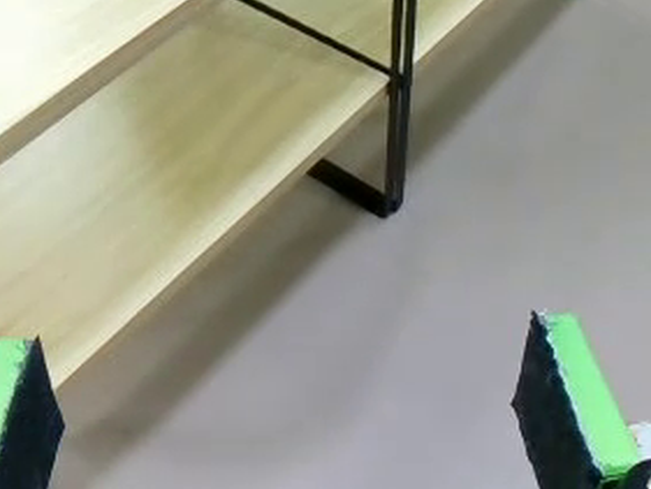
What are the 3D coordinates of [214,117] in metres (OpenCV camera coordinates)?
(-0.077, -0.088, 0.574)

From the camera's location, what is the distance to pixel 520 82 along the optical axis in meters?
0.81

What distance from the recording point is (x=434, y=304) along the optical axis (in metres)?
0.67

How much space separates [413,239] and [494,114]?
0.17 meters

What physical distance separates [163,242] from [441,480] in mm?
260

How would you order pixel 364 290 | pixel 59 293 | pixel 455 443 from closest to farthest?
pixel 59 293
pixel 455 443
pixel 364 290

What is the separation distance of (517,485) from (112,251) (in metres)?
0.33

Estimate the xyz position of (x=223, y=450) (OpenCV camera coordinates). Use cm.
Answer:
(-7.3, 15.2, 60.0)

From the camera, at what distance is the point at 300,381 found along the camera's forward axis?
633 millimetres

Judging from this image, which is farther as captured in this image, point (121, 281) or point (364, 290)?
point (364, 290)

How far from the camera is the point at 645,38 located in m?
0.85

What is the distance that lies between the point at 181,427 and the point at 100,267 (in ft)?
0.55

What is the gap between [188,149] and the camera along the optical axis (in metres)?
0.55

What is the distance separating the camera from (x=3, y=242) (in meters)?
0.51

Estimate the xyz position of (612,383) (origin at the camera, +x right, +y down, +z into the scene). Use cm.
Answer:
(22.2, 11.1, 62.3)

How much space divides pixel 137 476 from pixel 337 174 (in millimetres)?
313

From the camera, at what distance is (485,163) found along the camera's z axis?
0.75m

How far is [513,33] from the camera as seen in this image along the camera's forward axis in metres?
0.86

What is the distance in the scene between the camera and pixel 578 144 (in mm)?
765

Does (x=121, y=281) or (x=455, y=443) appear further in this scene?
(x=455, y=443)

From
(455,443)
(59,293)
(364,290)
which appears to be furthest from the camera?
(364,290)

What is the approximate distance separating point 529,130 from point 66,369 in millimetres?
497
